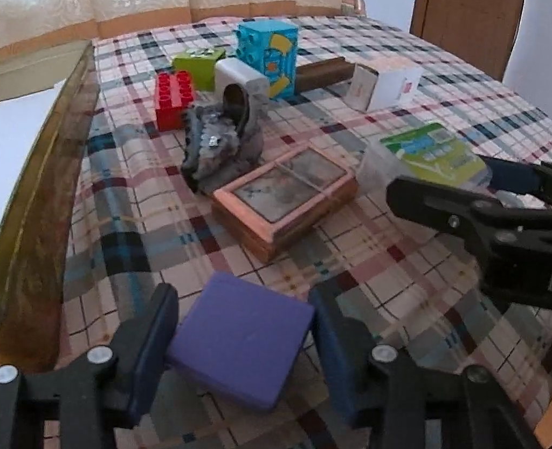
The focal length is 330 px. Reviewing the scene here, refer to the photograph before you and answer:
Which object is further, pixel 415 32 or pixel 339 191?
pixel 415 32

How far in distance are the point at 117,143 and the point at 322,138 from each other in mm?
146

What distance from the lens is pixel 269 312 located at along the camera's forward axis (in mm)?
106

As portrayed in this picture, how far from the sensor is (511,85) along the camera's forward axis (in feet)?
4.177

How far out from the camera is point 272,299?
4.31 inches

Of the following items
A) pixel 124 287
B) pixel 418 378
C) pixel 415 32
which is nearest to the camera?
pixel 418 378

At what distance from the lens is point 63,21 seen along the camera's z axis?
0.327 metres

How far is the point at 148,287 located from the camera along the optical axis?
0.134 metres

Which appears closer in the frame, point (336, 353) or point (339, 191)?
point (336, 353)

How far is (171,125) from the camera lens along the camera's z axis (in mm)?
219

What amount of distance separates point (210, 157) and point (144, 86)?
170 mm

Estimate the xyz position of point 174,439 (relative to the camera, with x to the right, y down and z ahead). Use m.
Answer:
(-0.033, 0.076, 0.094)

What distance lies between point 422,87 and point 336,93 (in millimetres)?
127

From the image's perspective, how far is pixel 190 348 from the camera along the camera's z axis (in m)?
0.096

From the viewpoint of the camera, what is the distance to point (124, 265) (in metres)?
0.136

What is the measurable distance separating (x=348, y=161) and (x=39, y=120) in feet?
0.819

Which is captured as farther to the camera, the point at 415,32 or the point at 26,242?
the point at 415,32

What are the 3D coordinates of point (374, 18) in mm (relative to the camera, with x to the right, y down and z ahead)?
(254, -492, 662)

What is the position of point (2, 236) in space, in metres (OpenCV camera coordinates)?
(-0.092, 0.005, 0.084)

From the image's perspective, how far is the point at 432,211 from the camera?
4.78 inches

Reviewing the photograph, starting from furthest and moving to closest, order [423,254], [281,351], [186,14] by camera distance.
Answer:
[186,14]
[423,254]
[281,351]

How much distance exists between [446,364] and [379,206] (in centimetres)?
9.7

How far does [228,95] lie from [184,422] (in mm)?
174
